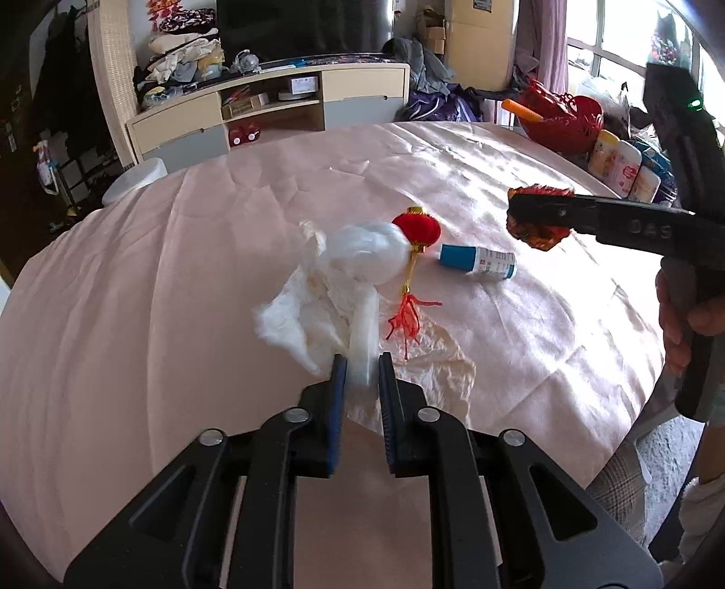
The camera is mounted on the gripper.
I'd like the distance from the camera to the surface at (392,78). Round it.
1.14 metres from the camera.
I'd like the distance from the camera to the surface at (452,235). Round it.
0.22 metres from the camera.
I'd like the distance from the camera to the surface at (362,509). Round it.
0.10 metres from the camera.
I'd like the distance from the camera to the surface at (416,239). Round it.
0.19 metres from the camera.
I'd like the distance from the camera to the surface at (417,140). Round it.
0.37 metres from the camera.
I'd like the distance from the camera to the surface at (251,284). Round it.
0.18 metres from the camera.
